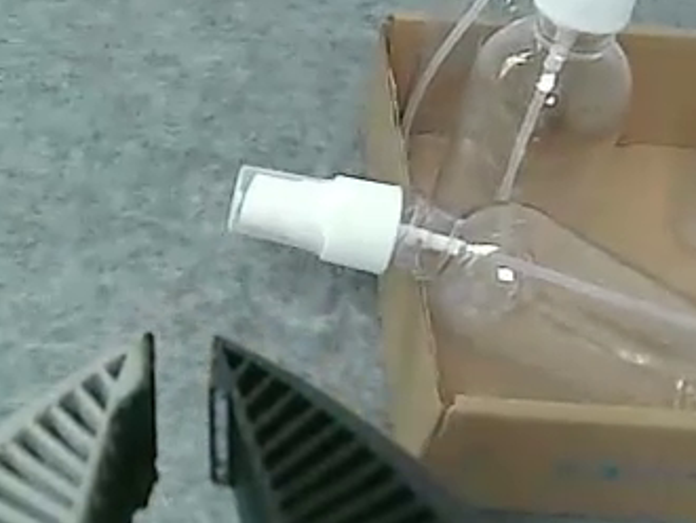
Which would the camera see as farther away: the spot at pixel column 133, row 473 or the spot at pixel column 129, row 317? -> spot at pixel column 129, row 317
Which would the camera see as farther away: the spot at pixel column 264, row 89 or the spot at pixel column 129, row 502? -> spot at pixel column 264, row 89
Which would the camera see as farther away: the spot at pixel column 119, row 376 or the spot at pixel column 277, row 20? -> spot at pixel column 277, row 20
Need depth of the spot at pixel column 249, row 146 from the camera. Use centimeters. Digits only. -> 42.3
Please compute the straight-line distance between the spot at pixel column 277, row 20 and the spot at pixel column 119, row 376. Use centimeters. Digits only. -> 37.1
